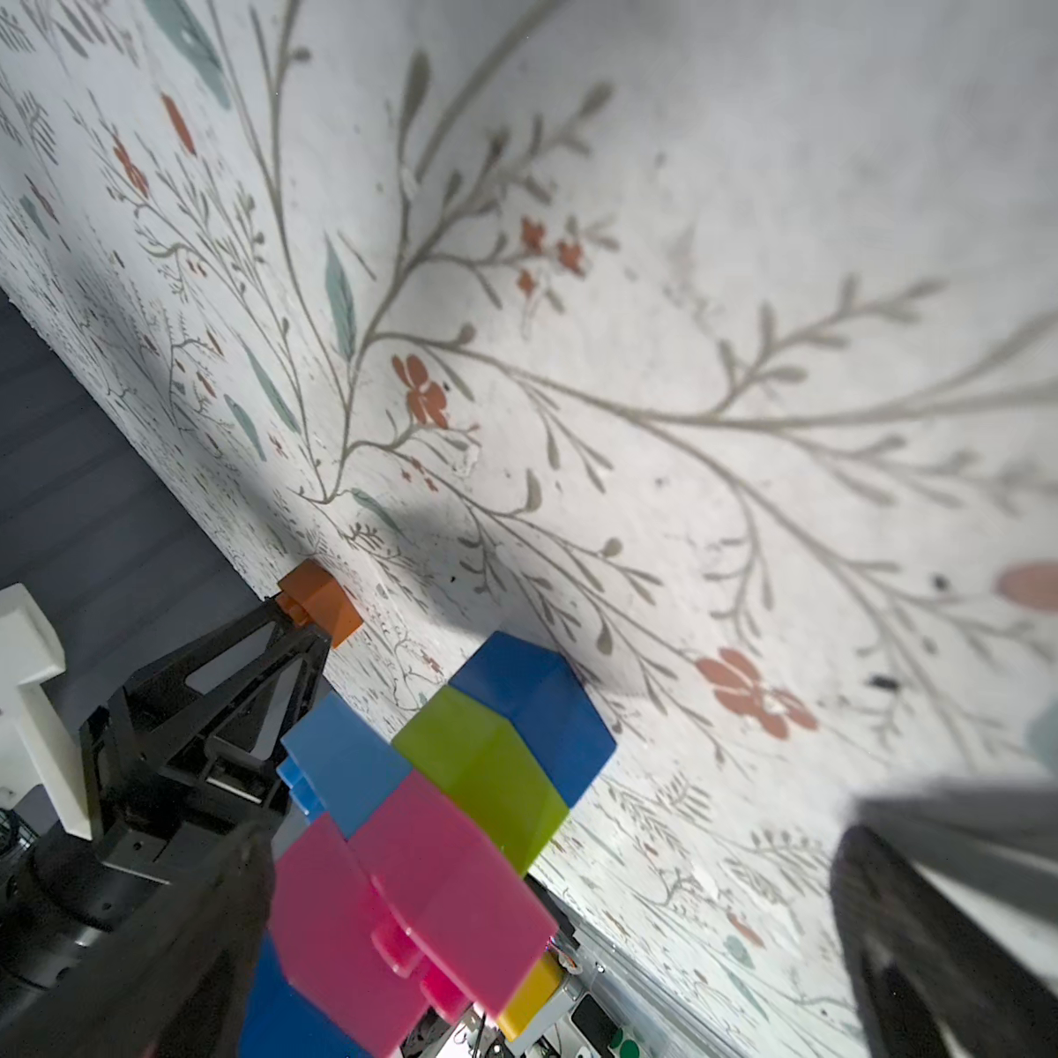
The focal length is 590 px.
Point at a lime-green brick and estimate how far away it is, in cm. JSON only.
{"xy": [463, 743], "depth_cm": 13.4}
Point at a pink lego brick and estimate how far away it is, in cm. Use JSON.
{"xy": [463, 905], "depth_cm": 10.6}
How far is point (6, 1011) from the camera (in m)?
0.224
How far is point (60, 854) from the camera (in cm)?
23.8
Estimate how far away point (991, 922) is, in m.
0.086
